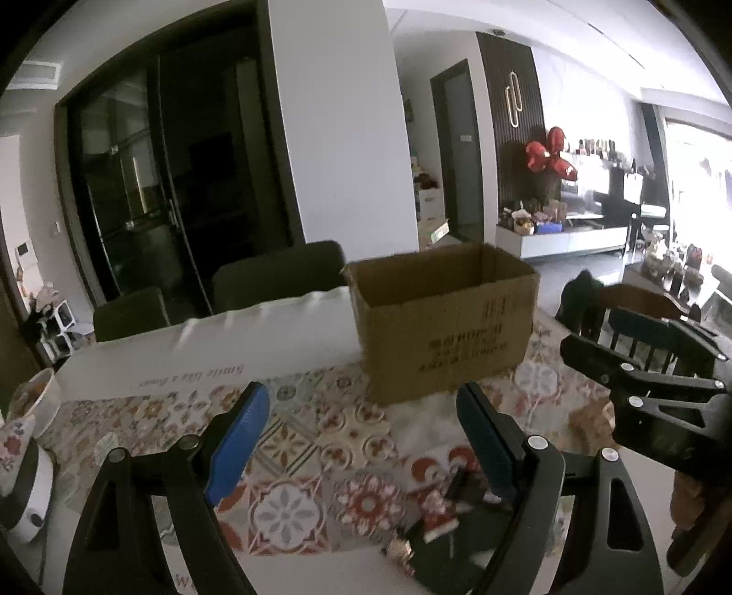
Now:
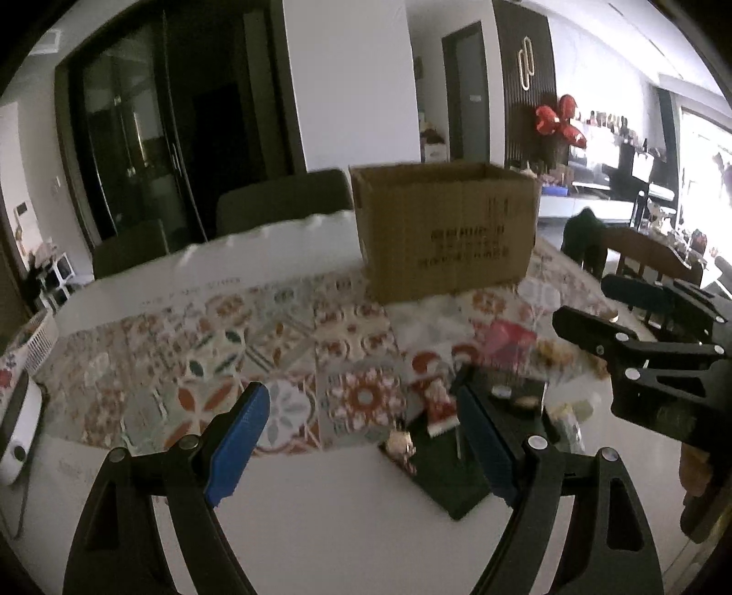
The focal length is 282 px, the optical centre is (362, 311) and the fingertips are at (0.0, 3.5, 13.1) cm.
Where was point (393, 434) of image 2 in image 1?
[393, 542]
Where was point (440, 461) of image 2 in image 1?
[435, 561]
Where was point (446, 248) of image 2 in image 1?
[443, 355]
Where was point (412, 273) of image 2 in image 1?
[411, 379]
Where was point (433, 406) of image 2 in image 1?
[429, 517]
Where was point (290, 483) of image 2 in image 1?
[305, 578]
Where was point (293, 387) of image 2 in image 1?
[301, 493]
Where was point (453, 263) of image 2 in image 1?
[450, 365]
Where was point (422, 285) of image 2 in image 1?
[421, 385]
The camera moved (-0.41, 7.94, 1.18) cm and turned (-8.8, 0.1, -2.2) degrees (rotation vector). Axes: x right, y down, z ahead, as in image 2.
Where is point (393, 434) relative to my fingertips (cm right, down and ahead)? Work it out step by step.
Match in image 1: (393, 542)
Lens distortion: too large to triangulate
Depth ≈ 20.6 cm
Right of the camera ≈ 2.4 cm
Down from the camera ≈ 9.6 cm
From the fingertips = (right, down, depth) − fingertips = (2.4, 9.6, 20.6) − (0.0, 3.5, 13.1) = (2.4, 6.1, 7.5) cm
Between the fingers? no
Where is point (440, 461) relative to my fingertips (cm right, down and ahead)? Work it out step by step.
Match in image 1: (435, 561)
Lens distortion: too large to triangulate
Depth ≈ 18.8 cm
Right of the camera ≈ 6.0 cm
Down from the camera ≈ 11.5 cm
From the fingertips = (right, down, depth) − fingertips = (6.0, 11.5, 18.8) − (0.0, 3.5, 13.1) = (6.0, 8.0, 5.7) cm
Between the fingers? no
